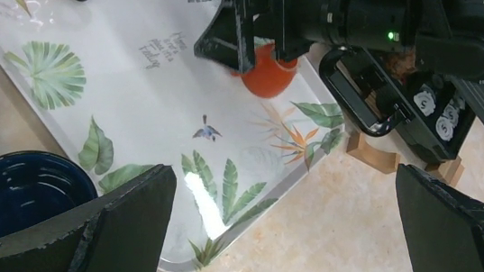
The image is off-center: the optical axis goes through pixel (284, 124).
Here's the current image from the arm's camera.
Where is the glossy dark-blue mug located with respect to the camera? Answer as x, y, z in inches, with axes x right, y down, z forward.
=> [-8.3, 2.0, 12.6]
